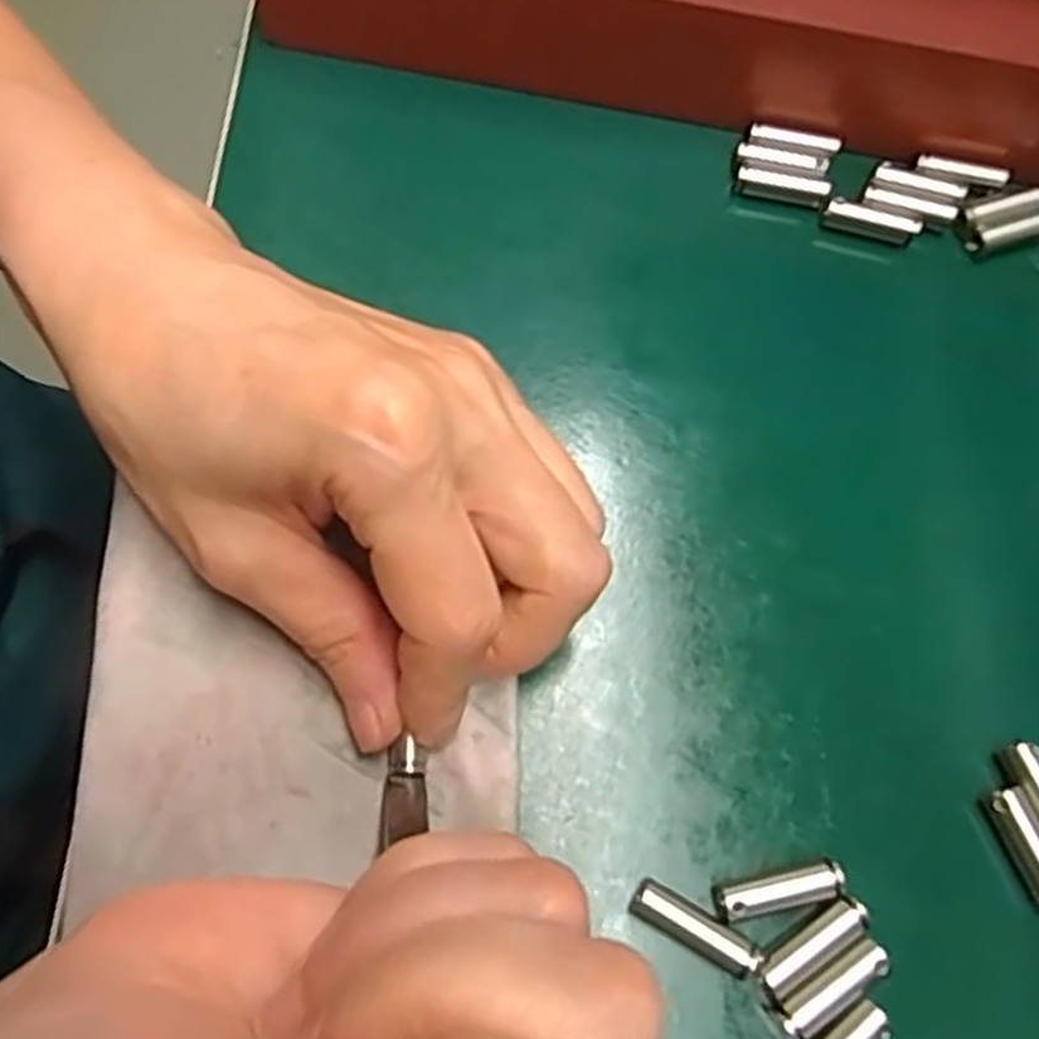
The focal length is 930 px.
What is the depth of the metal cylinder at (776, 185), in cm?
25.6
